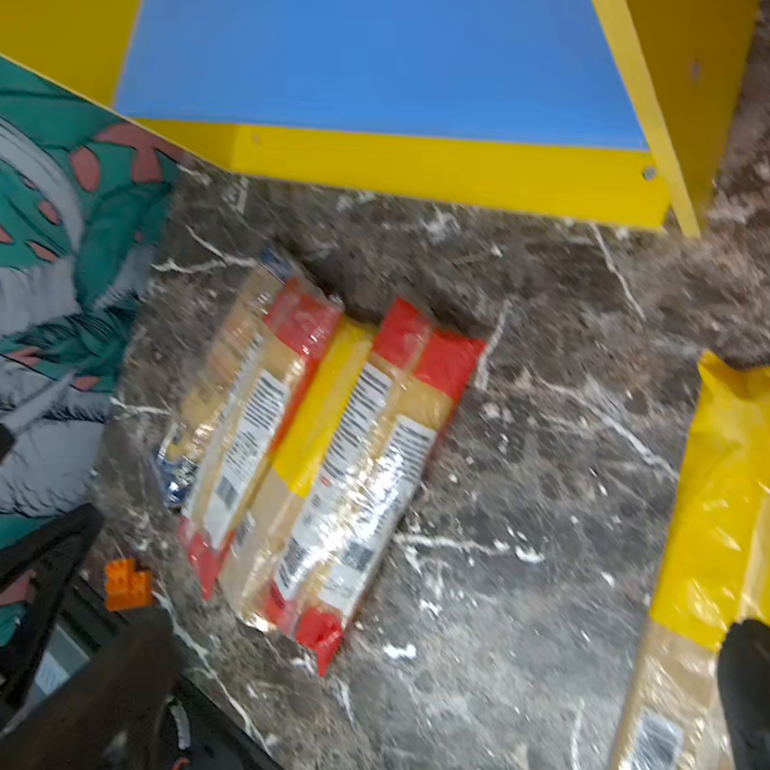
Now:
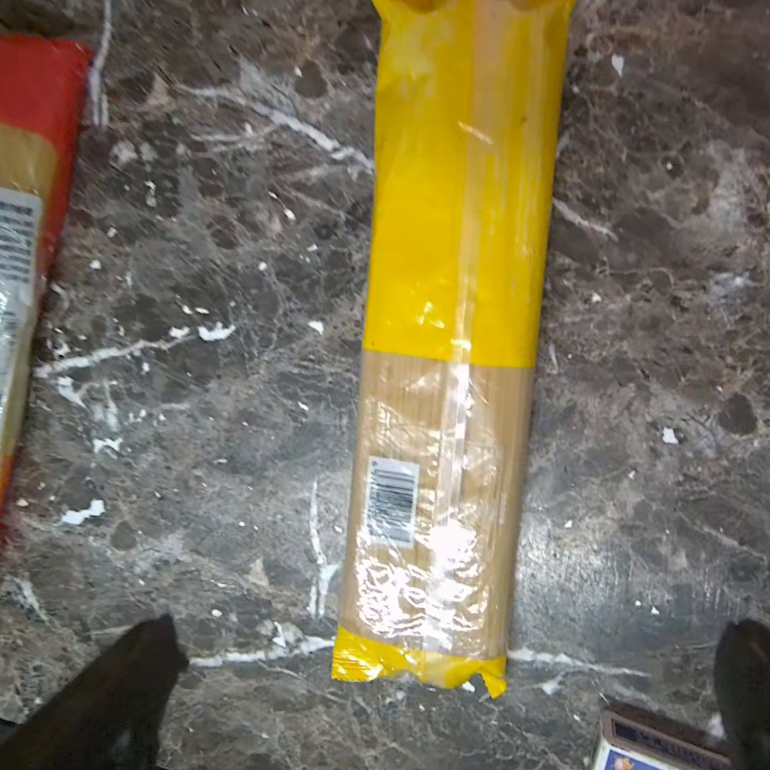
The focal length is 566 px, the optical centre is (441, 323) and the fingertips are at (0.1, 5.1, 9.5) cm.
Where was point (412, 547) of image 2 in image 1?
out of view
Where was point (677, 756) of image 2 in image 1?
out of view
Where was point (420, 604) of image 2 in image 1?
out of view
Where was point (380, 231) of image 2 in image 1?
[679, 535]
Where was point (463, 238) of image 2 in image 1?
[750, 567]
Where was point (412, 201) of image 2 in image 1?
[710, 525]
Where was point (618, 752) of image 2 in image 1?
out of view
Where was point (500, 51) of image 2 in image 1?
out of view
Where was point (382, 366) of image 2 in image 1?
[666, 639]
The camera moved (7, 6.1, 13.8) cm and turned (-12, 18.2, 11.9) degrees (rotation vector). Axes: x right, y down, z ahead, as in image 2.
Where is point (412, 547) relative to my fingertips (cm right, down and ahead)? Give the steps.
Match in image 1: out of view, so can't triangulate
Estimated depth ≈ 25.9 cm
Right of the camera ≈ -1.3 cm
Down from the camera ≈ 9.5 cm
From the fingertips = (right, down, depth) - fingertips = (-1.3, 9.5, 25.9) - (0.1, 5.1, 9.5) = (-1.4, 4.4, 16.4) cm
Between the fingers? no
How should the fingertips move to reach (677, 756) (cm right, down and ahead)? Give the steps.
Match in image 1: out of view, so can't triangulate
Estimated depth ≈ 26.1 cm
Right of the camera ≈ 10.9 cm
Down from the camera ≈ 18.6 cm
From the fingertips = (right, down, depth) - fingertips = (10.9, 18.6, 26.1) - (0.1, 5.1, 9.5) = (10.8, 13.5, 16.6) cm
Between the fingers? no
